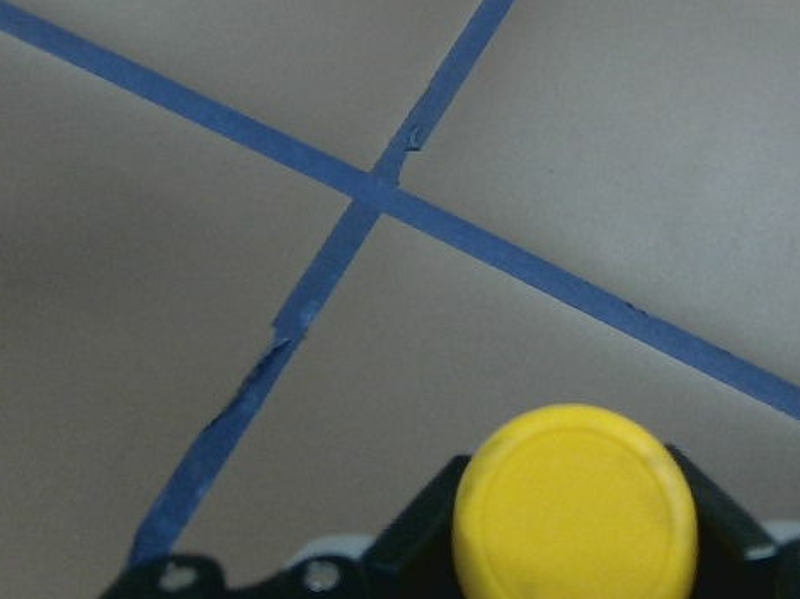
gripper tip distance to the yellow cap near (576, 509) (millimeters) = 46
